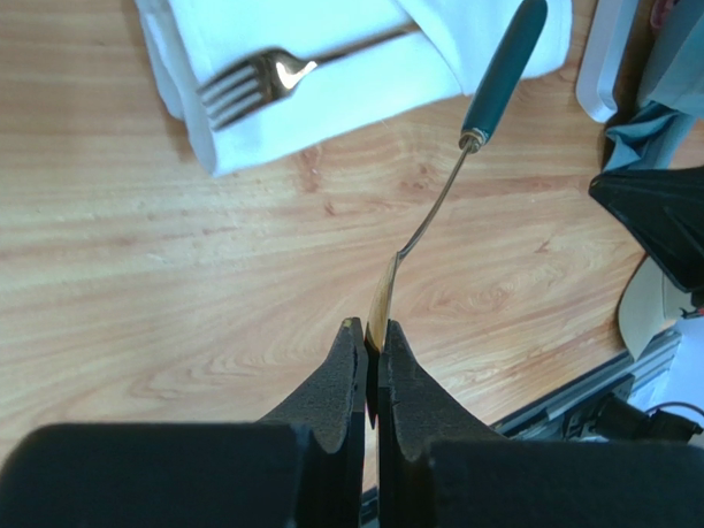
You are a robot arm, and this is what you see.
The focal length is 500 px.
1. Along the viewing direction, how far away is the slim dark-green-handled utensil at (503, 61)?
From where the picture was taken, the slim dark-green-handled utensil at (503, 61) is about 18.0cm away.
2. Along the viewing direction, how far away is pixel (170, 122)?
From where the picture was taken, pixel (170, 122) is about 23.0cm away.
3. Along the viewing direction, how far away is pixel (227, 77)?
From where the picture was taken, pixel (227, 77) is about 21.4cm away.
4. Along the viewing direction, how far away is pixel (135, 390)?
From where the picture was taken, pixel (135, 390) is about 26.5cm away.
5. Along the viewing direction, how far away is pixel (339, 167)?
From where the picture was taken, pixel (339, 167) is about 29.5cm away.
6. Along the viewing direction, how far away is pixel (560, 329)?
From where the picture was taken, pixel (560, 329) is about 55.9cm away.
